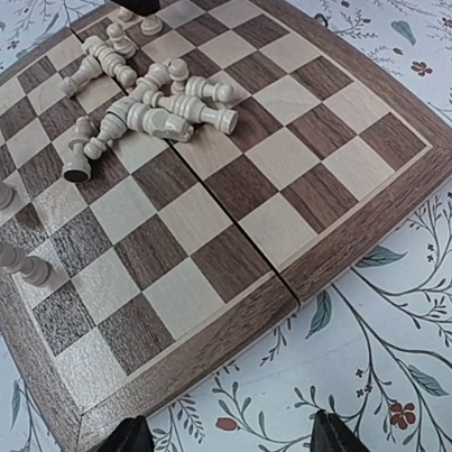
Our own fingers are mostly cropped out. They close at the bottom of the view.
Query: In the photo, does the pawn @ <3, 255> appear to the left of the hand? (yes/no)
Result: yes
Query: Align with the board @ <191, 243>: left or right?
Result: Left.
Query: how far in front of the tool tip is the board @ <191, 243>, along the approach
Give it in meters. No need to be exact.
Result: Around 0.11 meters forward.
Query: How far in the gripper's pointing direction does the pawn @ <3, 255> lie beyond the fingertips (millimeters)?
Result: Still 82 millimeters.
